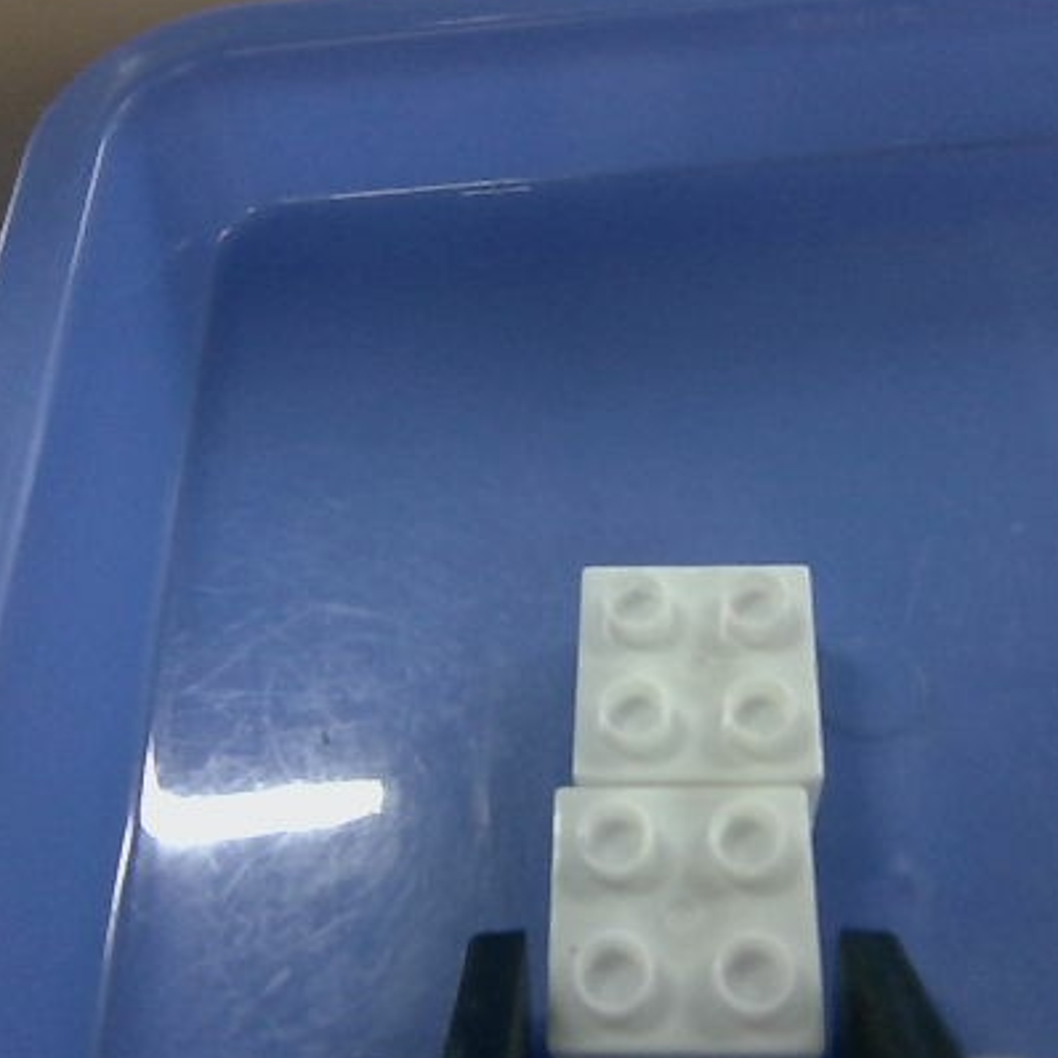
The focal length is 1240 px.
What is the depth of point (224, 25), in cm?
23.0
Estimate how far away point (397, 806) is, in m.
0.180
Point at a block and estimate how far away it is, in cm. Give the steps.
Location: (681, 886)
Edge pixels: (551, 933), (817, 933)
Span in pixels = 817 − 551 = 266 px
Real span ≈ 3.1 cm
Depth = focal length × real span ÷ span in pixels = 1240 × 3.1 ÷ 266 = 14.5 cm
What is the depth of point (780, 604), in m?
0.169
